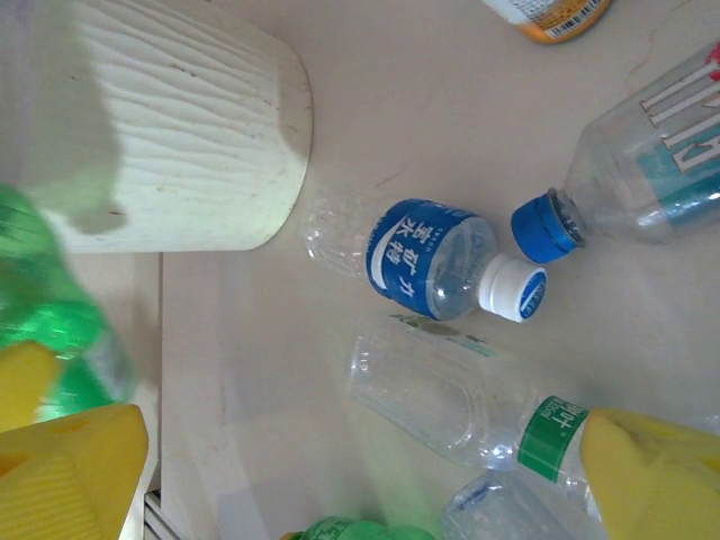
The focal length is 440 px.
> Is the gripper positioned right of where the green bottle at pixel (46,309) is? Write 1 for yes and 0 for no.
1
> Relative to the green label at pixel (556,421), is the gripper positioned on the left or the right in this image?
Left.
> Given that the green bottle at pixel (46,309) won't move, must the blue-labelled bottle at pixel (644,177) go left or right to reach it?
Left.
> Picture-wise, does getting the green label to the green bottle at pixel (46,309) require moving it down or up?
Up.
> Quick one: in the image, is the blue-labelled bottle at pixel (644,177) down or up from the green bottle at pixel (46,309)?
Up.
